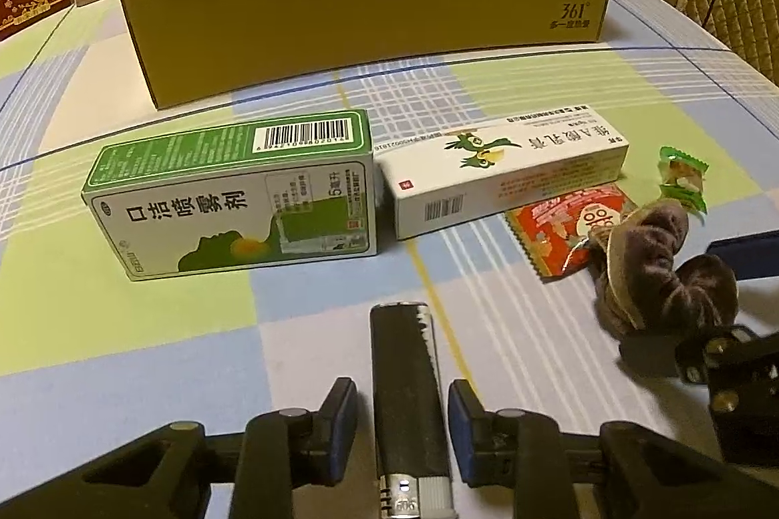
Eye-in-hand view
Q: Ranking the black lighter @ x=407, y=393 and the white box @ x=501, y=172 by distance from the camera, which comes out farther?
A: the white box
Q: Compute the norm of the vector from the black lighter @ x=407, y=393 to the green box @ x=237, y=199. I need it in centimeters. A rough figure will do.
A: 9 centimeters
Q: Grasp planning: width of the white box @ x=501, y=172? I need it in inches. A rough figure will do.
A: 2 inches
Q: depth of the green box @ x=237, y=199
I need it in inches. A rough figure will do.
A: 7 inches
